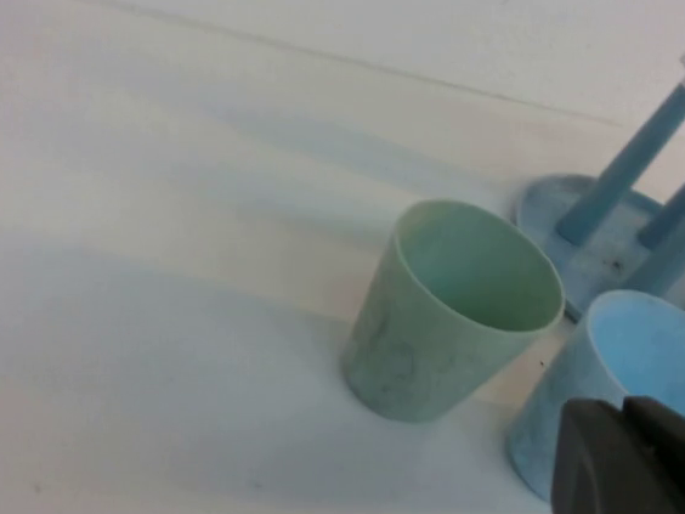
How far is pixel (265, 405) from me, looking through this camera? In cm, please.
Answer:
32.3
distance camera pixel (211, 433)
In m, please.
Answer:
0.303
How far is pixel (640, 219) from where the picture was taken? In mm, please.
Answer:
549
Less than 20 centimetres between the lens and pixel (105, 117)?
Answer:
No
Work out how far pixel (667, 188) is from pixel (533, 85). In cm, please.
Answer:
14.2
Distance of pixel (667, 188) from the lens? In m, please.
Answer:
0.629
